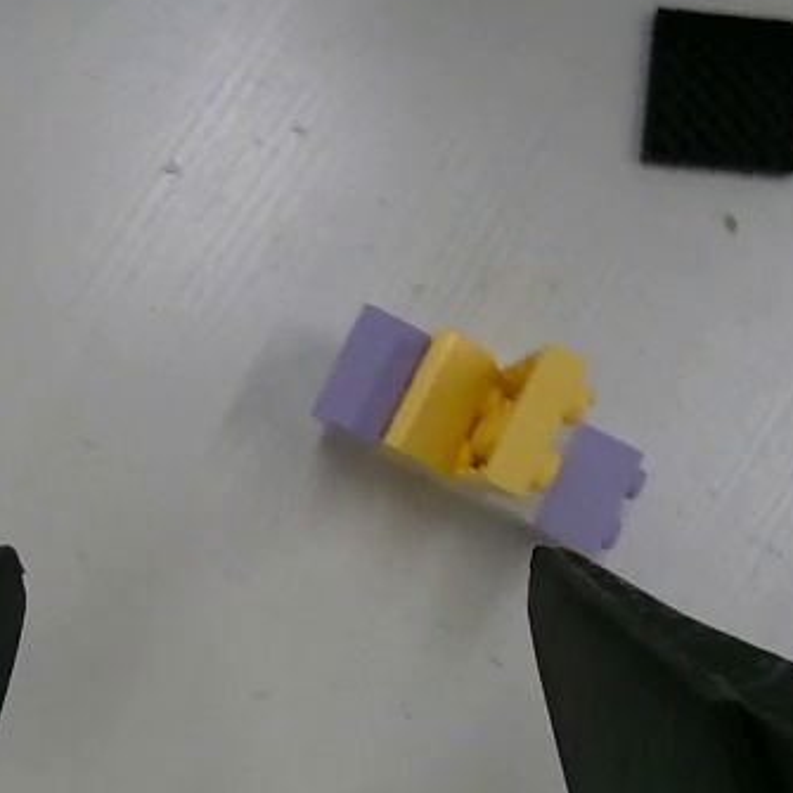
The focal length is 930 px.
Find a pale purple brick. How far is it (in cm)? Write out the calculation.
Position in the image: (384, 346)
Edge pixels: (344, 430), (399, 317)
Size in the image = sqrt((399 - 344)^2 + (430 - 317)^2) = 126 px
Physical size: about 3.2 cm
Depth = focal length * physical size / size in the image = 930 * 3.2 / 126 = 23.6 cm
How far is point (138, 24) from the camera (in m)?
0.286
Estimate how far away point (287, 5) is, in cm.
28.6
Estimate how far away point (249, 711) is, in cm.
28.2
